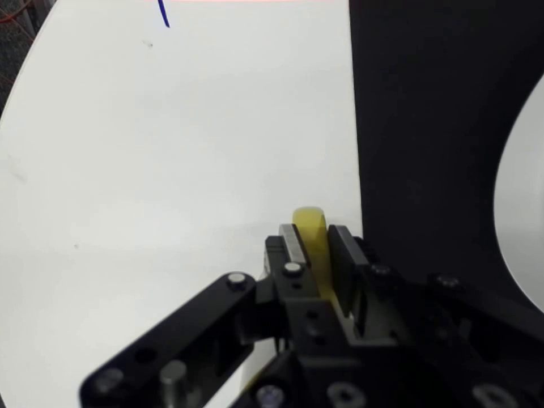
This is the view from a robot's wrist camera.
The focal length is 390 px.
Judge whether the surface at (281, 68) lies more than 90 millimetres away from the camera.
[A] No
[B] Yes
[B] Yes
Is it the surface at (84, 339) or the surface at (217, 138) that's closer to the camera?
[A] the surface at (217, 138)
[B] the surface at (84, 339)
[A] the surface at (217, 138)
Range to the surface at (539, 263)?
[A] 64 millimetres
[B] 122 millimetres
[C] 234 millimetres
[C] 234 millimetres
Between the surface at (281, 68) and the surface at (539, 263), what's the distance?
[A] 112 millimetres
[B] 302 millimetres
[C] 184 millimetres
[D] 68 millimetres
[C] 184 millimetres
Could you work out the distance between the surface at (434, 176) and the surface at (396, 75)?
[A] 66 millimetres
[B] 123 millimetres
[A] 66 millimetres
